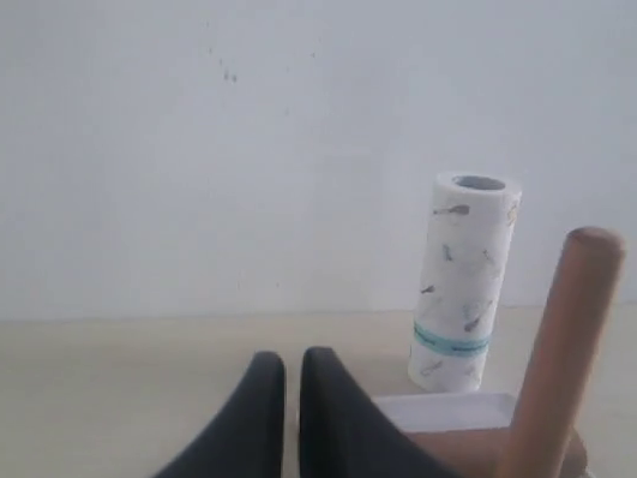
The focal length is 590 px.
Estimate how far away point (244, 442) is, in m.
0.080
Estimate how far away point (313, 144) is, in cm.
71.2
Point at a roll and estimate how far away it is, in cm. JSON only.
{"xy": [474, 210], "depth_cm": 56.2}
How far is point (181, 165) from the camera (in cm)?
69.6
